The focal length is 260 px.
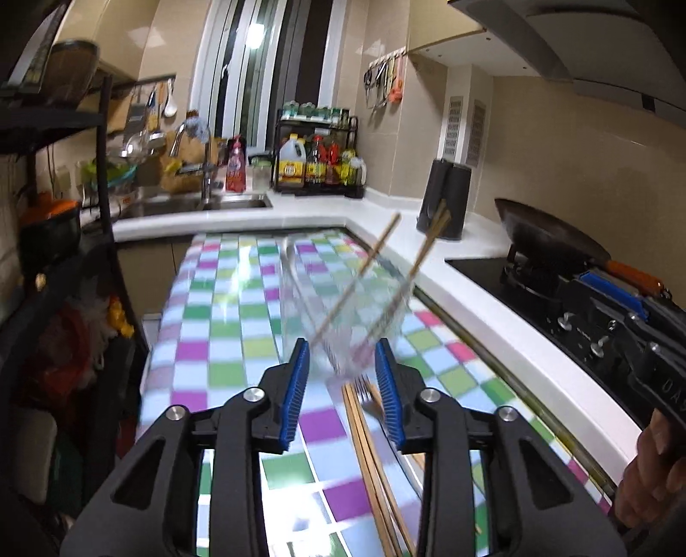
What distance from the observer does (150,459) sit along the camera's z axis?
0.147 ft

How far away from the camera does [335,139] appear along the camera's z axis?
1209mm

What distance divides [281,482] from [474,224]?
1130 mm

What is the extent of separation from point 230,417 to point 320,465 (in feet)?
0.70

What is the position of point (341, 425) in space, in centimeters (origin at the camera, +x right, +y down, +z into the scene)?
(-0.2, 16.6, 26.7)

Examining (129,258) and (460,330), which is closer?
(460,330)

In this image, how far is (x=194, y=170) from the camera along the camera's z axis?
942 mm

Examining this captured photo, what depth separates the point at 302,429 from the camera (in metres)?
0.26

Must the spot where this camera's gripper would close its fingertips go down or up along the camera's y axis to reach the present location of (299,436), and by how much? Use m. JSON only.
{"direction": "down", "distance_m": 0.136}

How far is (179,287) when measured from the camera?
457 millimetres

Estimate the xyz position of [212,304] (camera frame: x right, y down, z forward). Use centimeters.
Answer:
(-23.2, 4.6, 42.7)

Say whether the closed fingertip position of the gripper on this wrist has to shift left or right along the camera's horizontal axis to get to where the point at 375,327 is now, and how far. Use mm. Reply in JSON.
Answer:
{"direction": "right", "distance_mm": 38}

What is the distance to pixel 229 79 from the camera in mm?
1002

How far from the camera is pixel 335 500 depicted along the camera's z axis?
0.600 ft

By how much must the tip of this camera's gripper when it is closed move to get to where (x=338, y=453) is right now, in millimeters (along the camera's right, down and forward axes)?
(-5, 149, 102)

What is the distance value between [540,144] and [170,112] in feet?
5.22

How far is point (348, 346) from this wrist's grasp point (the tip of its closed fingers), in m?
0.19

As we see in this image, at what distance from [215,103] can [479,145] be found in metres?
1.32

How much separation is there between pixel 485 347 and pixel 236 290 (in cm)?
46.6

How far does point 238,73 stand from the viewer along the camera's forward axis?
100.2 cm

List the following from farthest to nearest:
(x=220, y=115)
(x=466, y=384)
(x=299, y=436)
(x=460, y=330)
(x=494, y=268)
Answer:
(x=220, y=115) > (x=494, y=268) > (x=460, y=330) > (x=466, y=384) > (x=299, y=436)

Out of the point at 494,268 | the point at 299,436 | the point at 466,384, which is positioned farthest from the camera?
the point at 494,268

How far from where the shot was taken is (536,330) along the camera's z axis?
37.2 centimetres

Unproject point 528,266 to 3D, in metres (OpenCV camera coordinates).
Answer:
(0.455, -0.031, 0.532)

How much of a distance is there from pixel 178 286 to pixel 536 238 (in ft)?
2.42

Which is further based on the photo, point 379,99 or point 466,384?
point 379,99

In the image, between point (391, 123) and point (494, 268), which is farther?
point (391, 123)
